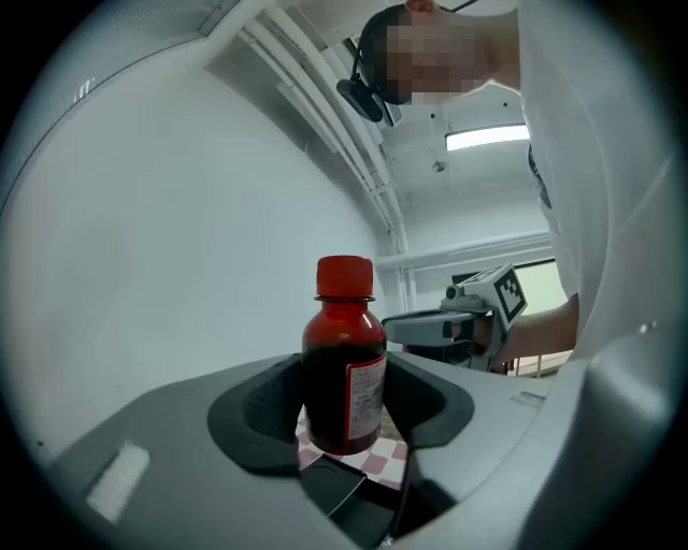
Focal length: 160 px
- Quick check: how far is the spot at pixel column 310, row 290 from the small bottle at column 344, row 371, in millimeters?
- I get 1006 mm.
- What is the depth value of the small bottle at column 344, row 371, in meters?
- Close to 0.083 m.
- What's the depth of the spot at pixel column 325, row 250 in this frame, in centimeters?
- I'd say 126.1 cm.
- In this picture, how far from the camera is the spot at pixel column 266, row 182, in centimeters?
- Somewhere near 80.5 cm.
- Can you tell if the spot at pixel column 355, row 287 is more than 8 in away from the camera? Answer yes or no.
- no
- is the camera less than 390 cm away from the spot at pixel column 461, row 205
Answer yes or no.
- yes
